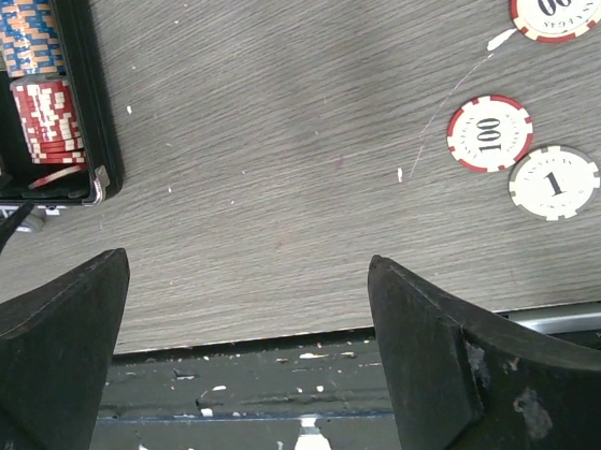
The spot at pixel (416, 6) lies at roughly 24cm from the camera.
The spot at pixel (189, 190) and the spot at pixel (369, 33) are 16cm apart.
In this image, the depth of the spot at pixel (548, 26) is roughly 22cm.
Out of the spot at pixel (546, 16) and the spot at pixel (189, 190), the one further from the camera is the spot at pixel (189, 190).
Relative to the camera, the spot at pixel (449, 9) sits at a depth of 24cm.
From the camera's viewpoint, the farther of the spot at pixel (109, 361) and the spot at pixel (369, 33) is the spot at pixel (369, 33).
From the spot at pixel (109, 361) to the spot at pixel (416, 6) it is 22cm.
